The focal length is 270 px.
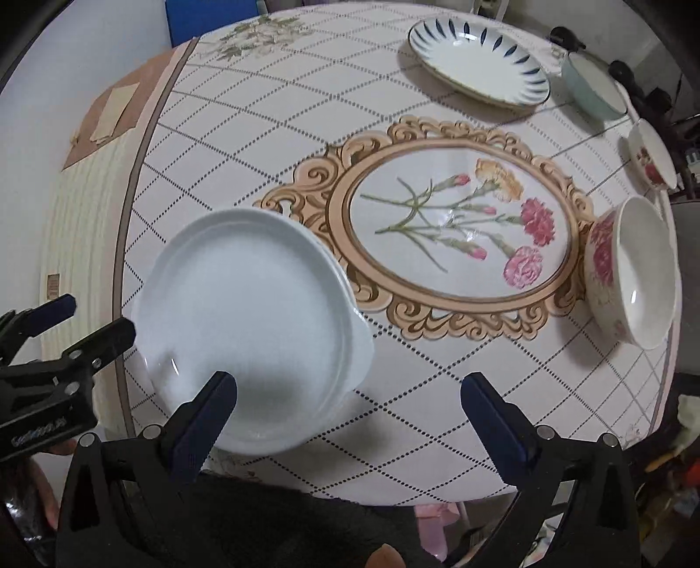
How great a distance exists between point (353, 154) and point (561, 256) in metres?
0.23

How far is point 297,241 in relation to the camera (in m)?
0.18

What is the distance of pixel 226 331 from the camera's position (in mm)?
207

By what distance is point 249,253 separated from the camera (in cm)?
19.8

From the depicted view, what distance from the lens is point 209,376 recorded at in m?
0.21

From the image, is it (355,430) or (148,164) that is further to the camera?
(148,164)

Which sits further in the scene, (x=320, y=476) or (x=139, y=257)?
(x=139, y=257)

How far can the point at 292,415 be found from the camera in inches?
7.49

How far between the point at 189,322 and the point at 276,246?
10.9 centimetres

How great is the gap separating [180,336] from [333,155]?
21.7cm

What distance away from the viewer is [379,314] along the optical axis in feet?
0.72

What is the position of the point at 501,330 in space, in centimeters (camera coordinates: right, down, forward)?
(13.6, 3.0, 21.0)

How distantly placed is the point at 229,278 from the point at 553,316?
298 mm

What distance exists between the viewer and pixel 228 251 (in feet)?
0.65

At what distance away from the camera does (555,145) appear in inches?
8.05

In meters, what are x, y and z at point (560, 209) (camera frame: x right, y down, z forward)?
(0.221, -0.090, 0.205)

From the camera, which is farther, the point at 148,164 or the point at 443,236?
the point at 148,164
